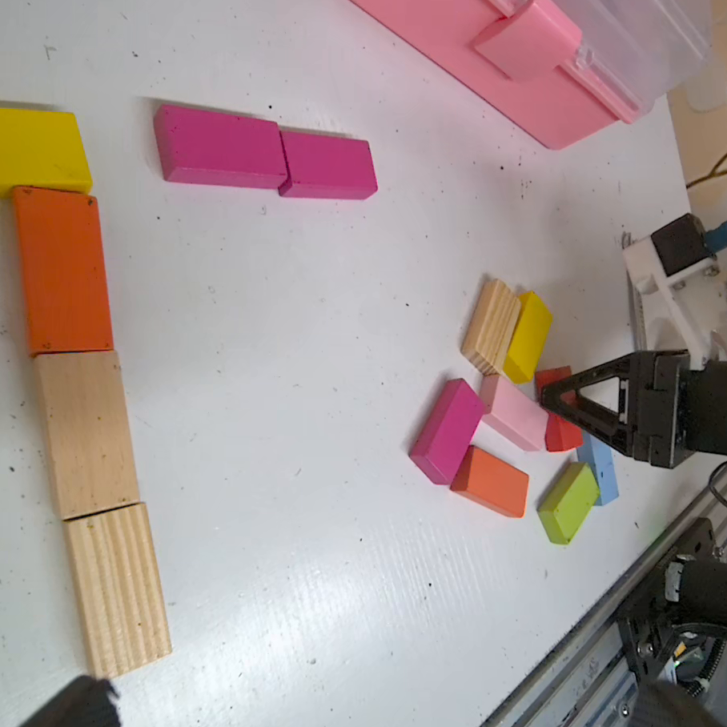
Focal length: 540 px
End to end, the orange block located at (x=67, y=311) spans about 6.0 cm.
